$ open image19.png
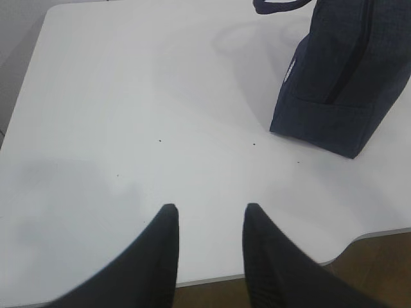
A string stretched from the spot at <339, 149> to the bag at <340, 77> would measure 123 millimetres.
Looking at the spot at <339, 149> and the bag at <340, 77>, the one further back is the spot at <339, 149>.
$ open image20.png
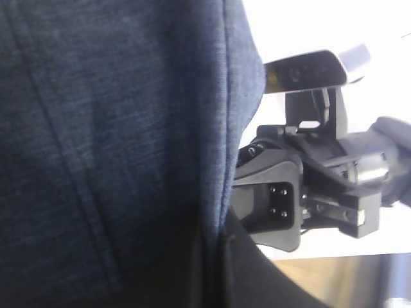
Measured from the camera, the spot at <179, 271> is 75 millimetres away.
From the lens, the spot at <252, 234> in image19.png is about 97 millimetres away.
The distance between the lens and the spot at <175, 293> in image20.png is 65 millimetres.
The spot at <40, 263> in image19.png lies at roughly 357 millimetres from the camera.
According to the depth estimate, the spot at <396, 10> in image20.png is 658 millimetres from the camera.
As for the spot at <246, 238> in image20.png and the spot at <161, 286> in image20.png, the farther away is the spot at <246, 238> in image20.png.
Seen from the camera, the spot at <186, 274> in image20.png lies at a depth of 73 millimetres.
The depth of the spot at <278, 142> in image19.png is 453 millimetres.
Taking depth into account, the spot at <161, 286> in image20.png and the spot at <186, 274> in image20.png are 7 millimetres apart.
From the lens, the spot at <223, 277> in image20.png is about 73 millimetres away.
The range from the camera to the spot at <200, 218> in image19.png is 386 millimetres.
